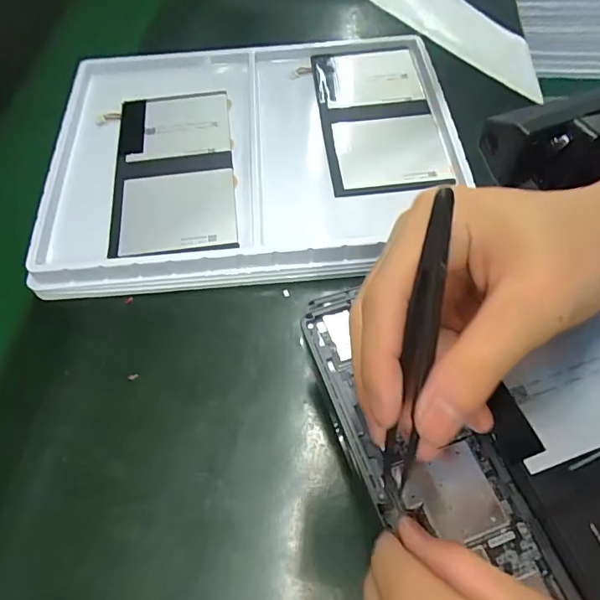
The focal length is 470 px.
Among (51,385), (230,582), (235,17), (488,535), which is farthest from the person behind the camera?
(235,17)

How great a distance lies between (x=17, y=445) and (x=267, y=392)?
15.7 centimetres

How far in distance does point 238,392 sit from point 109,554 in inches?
4.42

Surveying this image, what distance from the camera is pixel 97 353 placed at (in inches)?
12.47

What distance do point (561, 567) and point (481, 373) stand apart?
103 mm

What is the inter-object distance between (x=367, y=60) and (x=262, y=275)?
0.796 feet

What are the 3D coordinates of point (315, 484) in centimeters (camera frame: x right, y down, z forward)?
(0.9, 10.6, 26.8)

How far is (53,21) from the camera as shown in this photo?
2.288ft

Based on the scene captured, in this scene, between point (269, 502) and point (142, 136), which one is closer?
point (269, 502)

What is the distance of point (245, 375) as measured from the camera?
0.306m

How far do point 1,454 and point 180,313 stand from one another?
0.137m

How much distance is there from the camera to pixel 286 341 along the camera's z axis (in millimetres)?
317

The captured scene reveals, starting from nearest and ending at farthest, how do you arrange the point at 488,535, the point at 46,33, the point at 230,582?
1. the point at 488,535
2. the point at 230,582
3. the point at 46,33

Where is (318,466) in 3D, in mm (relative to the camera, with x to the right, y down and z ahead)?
(11, 97, 273)

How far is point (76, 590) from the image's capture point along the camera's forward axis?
24.9 centimetres

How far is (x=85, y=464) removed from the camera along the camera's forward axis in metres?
0.283

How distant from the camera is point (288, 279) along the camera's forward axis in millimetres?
337

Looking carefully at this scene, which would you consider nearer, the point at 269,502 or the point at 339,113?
the point at 269,502

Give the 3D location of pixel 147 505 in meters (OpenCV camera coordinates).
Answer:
(-0.088, 0.119, 0.270)

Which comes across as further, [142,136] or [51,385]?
[142,136]

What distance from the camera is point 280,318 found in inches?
12.83

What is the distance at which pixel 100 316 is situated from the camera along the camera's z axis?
33.2 centimetres

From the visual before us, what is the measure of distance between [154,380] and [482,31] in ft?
1.414
